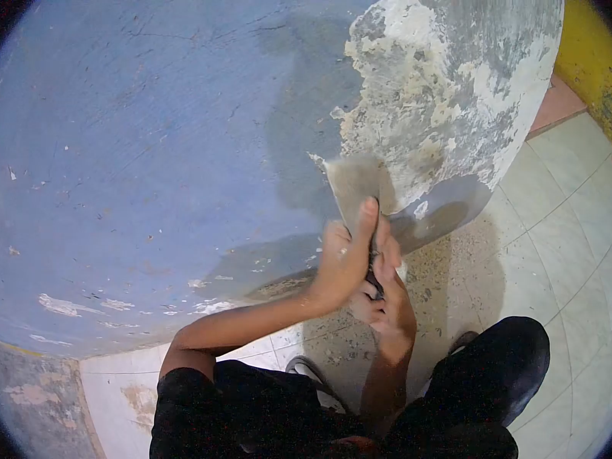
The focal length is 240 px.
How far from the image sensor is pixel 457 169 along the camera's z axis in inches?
11.81

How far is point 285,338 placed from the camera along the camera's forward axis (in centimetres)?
67.7

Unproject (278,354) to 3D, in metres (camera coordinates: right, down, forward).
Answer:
(-0.089, 0.393, 0.663)

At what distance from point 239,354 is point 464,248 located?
2.652 ft

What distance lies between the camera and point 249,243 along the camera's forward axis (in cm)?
31.2

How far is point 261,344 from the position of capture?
69.9 centimetres

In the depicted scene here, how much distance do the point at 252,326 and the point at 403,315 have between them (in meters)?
0.191

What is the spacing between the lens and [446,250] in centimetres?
61.2

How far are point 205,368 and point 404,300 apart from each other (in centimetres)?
30.1

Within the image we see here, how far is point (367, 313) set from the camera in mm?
279

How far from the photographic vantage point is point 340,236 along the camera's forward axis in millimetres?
244

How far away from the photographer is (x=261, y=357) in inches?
26.41

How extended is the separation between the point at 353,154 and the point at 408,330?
0.239m

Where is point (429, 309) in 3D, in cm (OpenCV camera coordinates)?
(35.0, 22.4, 57.3)

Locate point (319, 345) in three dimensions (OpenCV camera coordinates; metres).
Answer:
(0.039, 0.342, 0.635)

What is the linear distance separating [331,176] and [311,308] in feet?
0.481

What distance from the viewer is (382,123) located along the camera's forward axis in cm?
19.3

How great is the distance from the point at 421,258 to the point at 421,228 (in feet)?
0.631
